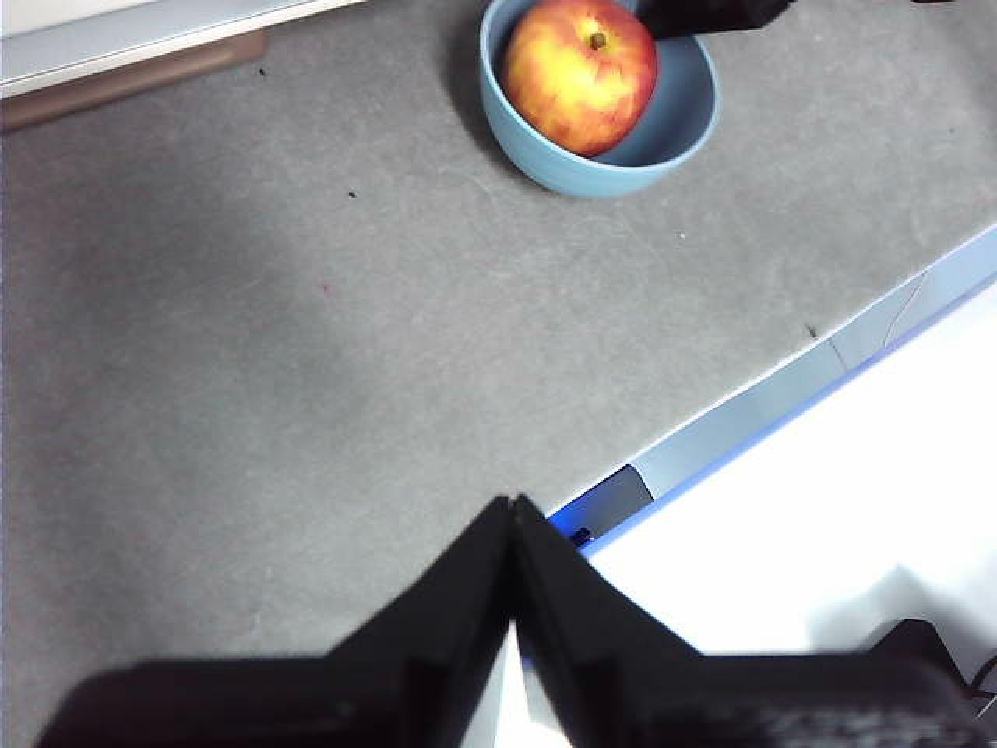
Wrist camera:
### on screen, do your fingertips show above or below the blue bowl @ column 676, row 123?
In the 2D image, the fingertips are below the blue bowl @ column 676, row 123.

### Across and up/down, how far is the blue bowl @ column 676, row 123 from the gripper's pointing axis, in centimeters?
Go 8.3 centimeters right and 6.4 centimeters up.

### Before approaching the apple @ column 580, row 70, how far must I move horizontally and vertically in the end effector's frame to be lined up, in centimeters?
It's 3.0 centimeters right and 8.7 centimeters up in the gripper's frame.

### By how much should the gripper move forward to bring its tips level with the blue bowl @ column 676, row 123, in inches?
Roughly 10.8 inches.

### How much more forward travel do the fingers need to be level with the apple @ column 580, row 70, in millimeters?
239 millimeters ahead.

